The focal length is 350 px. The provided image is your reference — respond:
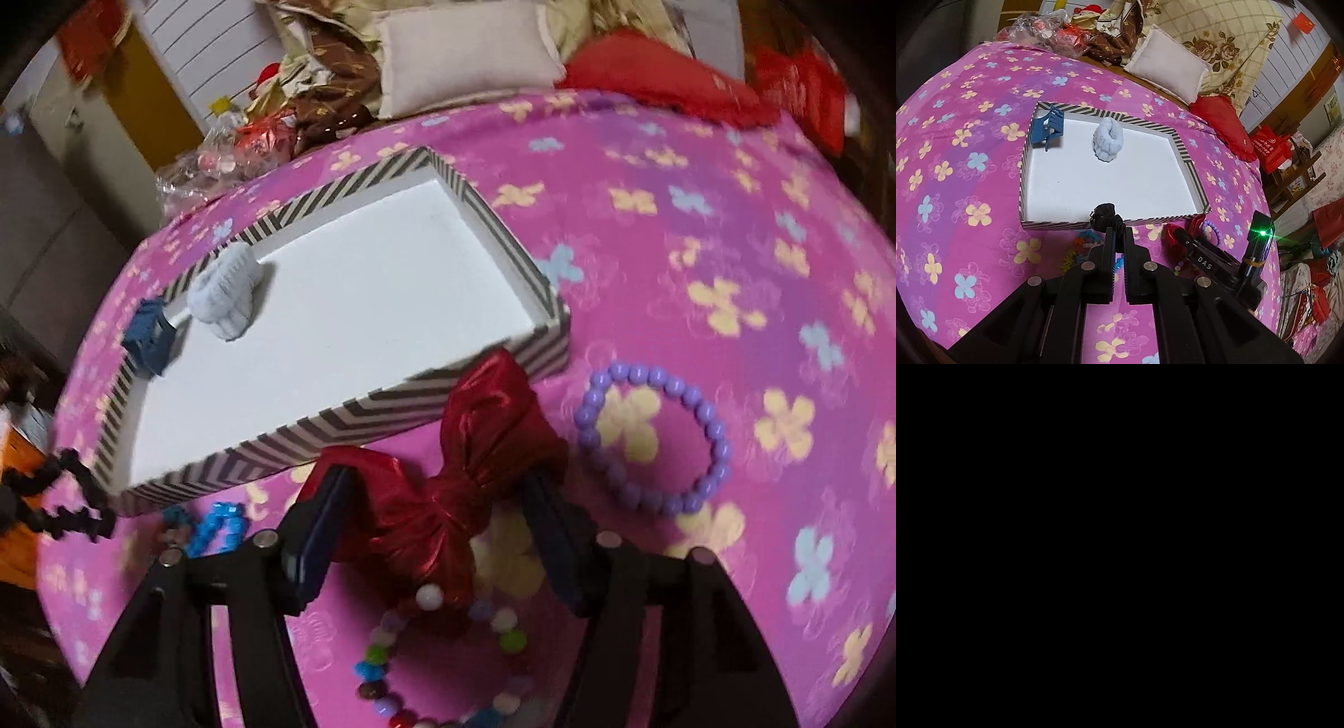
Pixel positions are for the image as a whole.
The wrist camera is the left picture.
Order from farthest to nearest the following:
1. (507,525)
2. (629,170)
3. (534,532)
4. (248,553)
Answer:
(629,170) → (507,525) → (534,532) → (248,553)

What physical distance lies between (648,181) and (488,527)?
0.275m

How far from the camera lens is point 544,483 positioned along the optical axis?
0.097m

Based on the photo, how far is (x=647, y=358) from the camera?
0.133m

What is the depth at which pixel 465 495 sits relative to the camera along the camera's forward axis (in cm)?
10.4

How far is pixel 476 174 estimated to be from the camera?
0.835 ft

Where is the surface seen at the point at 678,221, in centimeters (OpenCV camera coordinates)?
(16.7, -10.9, 16.9)

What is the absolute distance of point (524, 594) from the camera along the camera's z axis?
0.335ft

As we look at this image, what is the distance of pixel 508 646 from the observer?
0.288 ft

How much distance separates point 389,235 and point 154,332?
226 millimetres

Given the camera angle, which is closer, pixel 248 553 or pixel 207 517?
pixel 248 553

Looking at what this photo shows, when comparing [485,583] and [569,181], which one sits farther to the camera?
[569,181]

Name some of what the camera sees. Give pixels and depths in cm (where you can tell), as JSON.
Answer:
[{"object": "multicoloured bead bracelet", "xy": [443, 661]}, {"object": "red satin bow", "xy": [477, 449], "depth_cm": 10.6}, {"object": "black scrunchie", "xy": [62, 499]}, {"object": "purple bead bracelet", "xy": [655, 438]}]

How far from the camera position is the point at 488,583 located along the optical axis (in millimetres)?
108

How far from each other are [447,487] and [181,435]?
0.205 meters

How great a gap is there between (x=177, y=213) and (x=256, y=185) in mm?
314

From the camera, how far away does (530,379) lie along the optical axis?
0.138 metres

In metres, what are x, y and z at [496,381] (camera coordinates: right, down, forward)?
(0.021, 0.000, 0.110)
